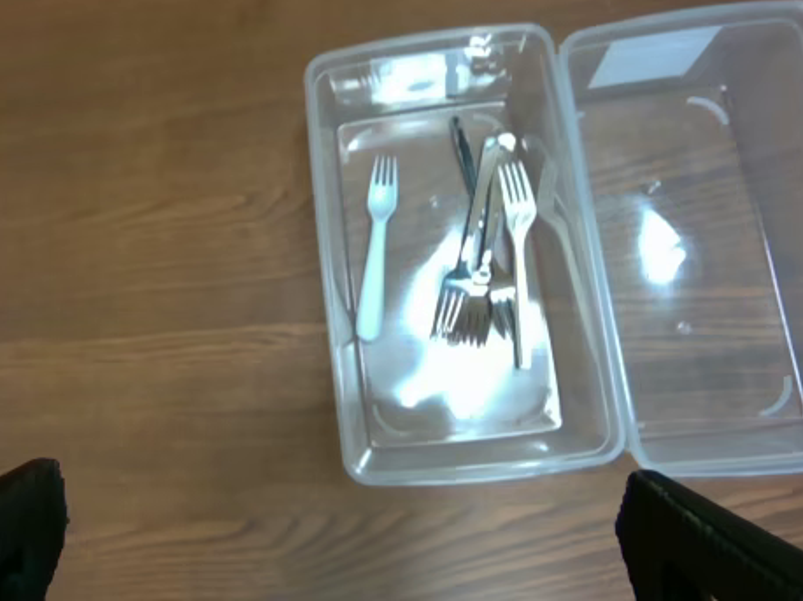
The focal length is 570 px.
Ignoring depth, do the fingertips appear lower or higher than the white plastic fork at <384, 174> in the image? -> lower
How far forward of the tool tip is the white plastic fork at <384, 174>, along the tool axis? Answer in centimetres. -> 43.0 centimetres
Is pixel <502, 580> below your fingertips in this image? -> yes
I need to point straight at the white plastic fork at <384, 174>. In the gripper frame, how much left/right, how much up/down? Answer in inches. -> right 1.3 inches; down 2.4 inches
